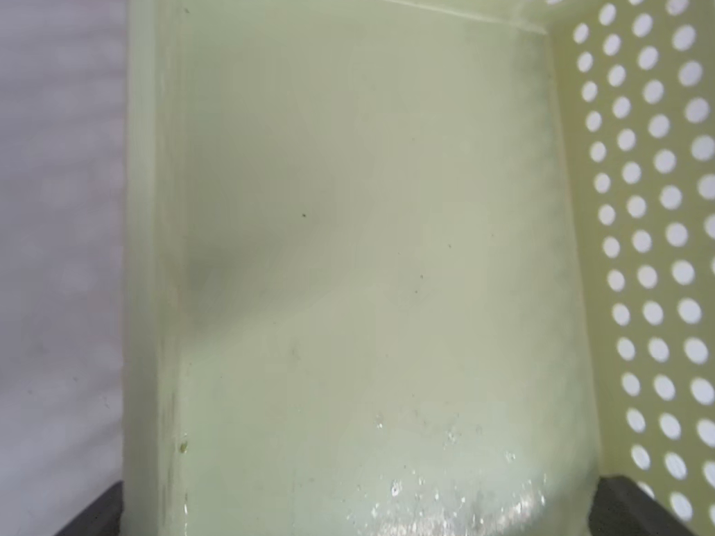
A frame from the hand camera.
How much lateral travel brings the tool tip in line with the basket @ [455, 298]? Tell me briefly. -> Measured sideways from the fingers, the position of the basket @ [455, 298] is 50 millimetres right.
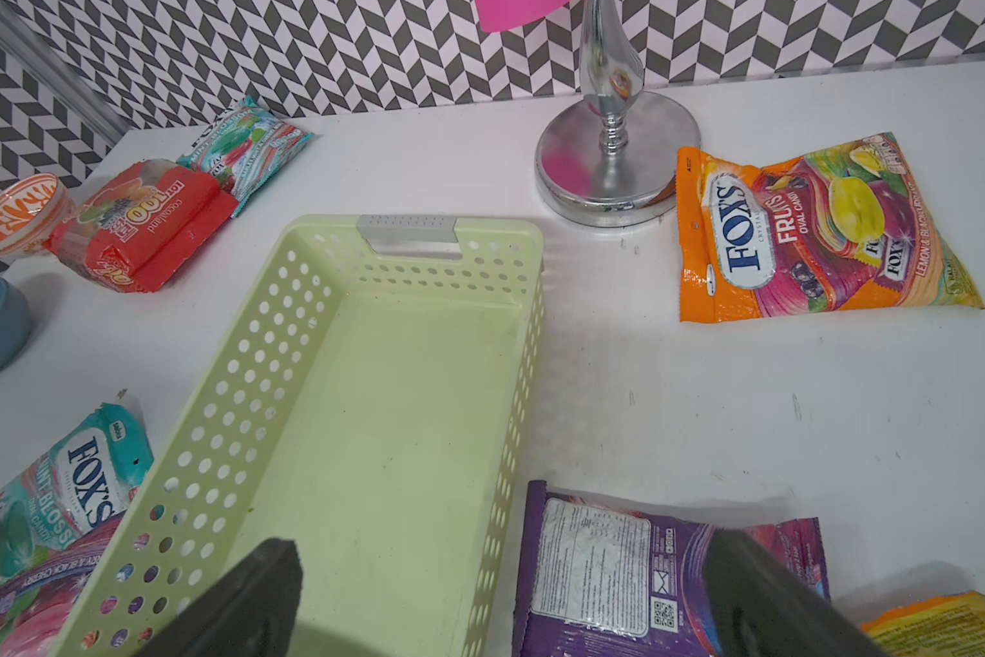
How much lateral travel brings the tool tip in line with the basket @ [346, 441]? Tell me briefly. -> Measured sideways from the fingers, the position of the basket @ [346, 441] is 103 millimetres left.
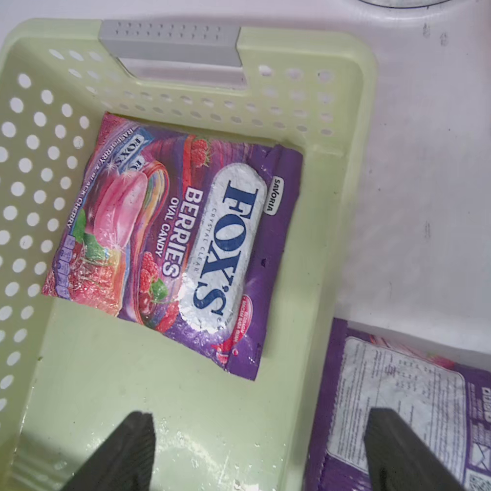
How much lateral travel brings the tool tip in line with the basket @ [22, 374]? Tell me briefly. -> Measured sideways from the fingers, the position of the basket @ [22, 374] is 167 millimetres left.
